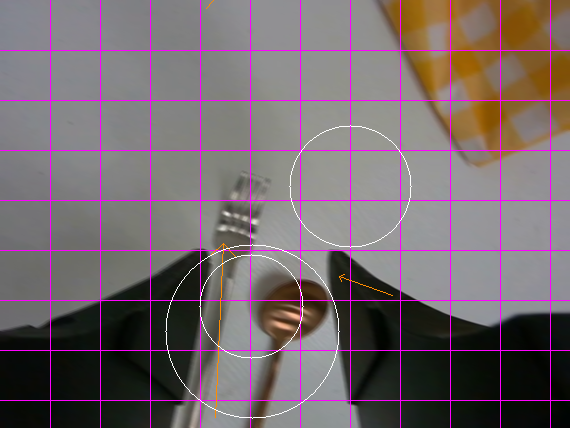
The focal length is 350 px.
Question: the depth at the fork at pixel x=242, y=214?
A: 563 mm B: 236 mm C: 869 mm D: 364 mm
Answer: B: 236 mm

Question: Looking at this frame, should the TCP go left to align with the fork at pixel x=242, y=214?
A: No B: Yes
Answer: B: Yes

